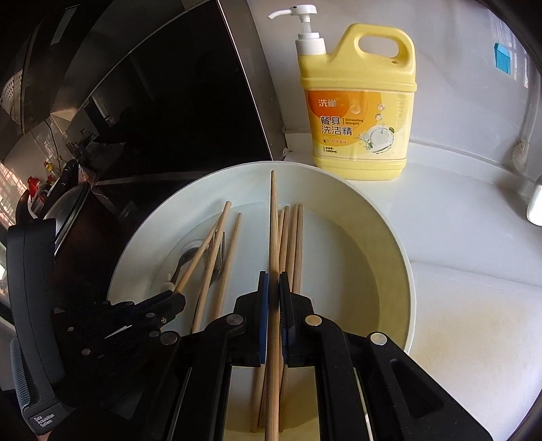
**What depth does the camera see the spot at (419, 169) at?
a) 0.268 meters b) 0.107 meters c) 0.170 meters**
a

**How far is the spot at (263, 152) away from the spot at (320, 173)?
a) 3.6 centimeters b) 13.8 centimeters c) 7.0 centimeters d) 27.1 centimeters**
b

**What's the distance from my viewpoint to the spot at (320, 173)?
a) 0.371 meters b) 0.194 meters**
b

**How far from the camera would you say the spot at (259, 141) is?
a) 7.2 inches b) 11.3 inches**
b

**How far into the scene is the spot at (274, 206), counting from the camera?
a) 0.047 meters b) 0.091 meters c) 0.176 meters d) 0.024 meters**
c

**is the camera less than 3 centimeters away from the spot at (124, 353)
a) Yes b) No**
b

